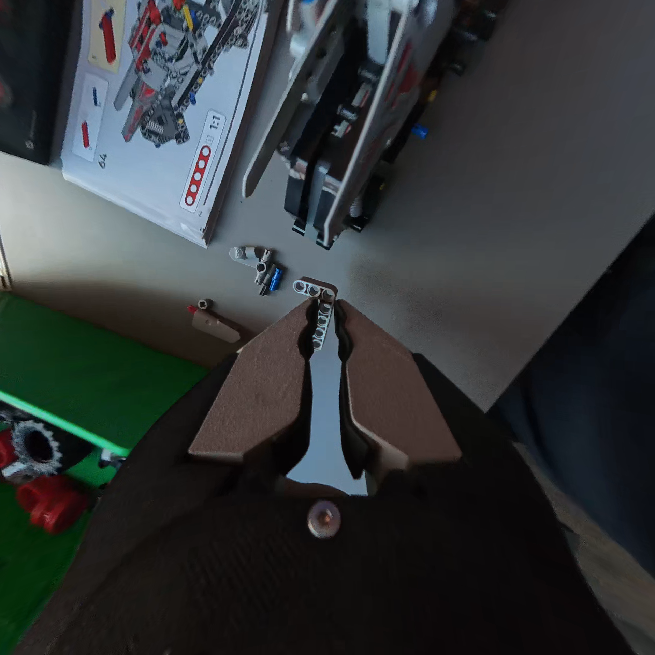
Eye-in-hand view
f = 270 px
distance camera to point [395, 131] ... 10.8 cm
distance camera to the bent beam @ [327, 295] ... 14.4 cm
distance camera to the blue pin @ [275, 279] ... 18.6 cm
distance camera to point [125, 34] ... 17.4 cm
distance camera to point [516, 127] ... 15.0 cm
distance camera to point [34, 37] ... 17.2 cm
